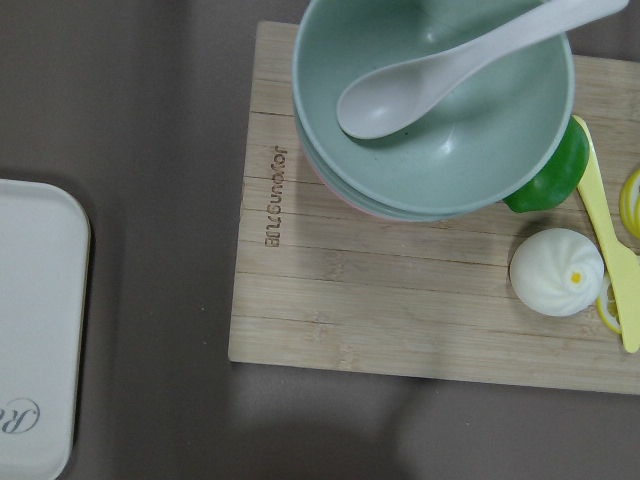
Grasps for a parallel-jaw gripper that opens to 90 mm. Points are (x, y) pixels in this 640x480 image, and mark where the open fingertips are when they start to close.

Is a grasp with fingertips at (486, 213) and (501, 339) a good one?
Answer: No

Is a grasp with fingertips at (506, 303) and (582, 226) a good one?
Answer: Yes

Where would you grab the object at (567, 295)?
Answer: [[534, 325], [562, 213]]

